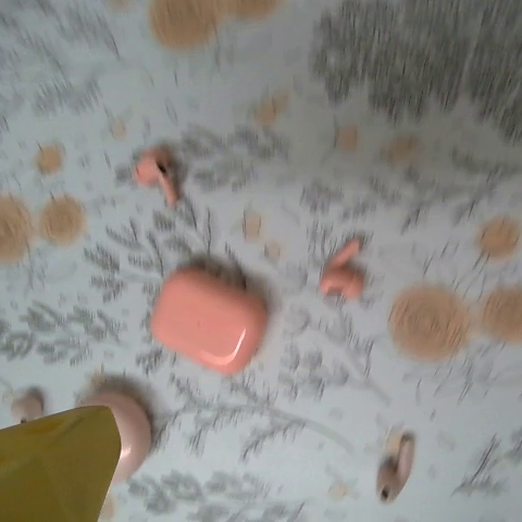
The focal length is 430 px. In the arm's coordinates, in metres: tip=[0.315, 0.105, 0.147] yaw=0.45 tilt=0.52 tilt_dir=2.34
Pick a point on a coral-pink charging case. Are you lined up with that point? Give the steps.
Coral-pink charging case: at (207, 320)
Spot straight below the gripper: (369, 340)
Gap right in the picture ≈ -0.081 m
Gap up in the picture ≈ 0.012 m
Picture right, in the arm's axes = (cos(yaw), sin(yaw)) = (cos(0.45), sin(0.45)) = (0.900, 0.435)
Picture up, in the arm's axes = (-sin(yaw), cos(yaw)) = (-0.435, 0.900)
Move = gap right · picture right + gap up · picture up = -0.081 · (0.900, 0.435) + 0.012 · (-0.435, 0.900) = (-0.078, -0.024) m
Goal = tip + move = (0.315, 0.105) + (-0.078, -0.024) = (0.237, 0.081) m
Length of the move = √((-0.078)² + (-0.024)²) = 0.082 m
Lined up (within 0.02 m)? 0.082 ≥ 0.02, so no
